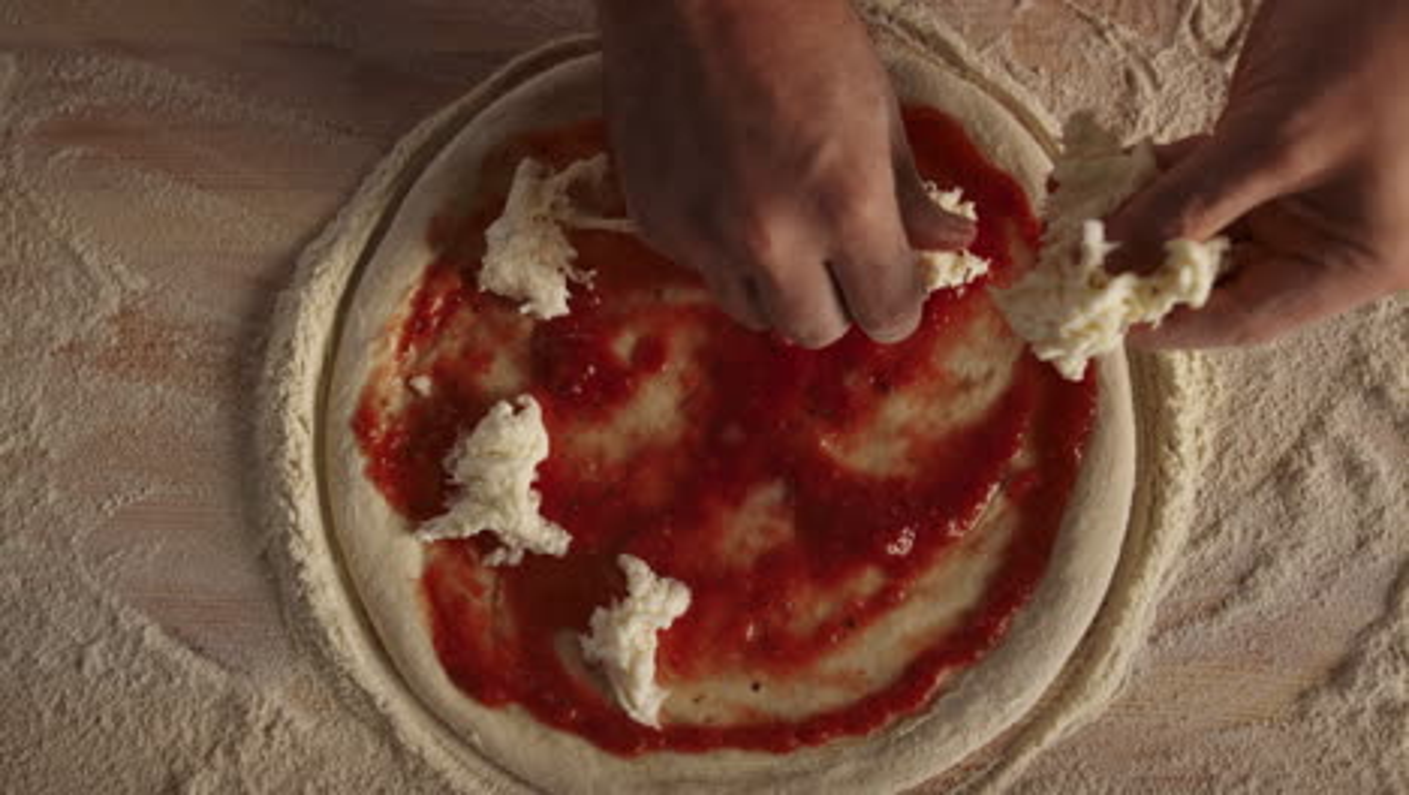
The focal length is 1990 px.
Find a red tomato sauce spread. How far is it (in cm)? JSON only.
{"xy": [715, 471], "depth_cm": 74.5}
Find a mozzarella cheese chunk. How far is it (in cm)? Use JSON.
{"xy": [1082, 251], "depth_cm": 61.2}
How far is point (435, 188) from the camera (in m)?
0.751
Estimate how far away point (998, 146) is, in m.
0.746
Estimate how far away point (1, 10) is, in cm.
78.5
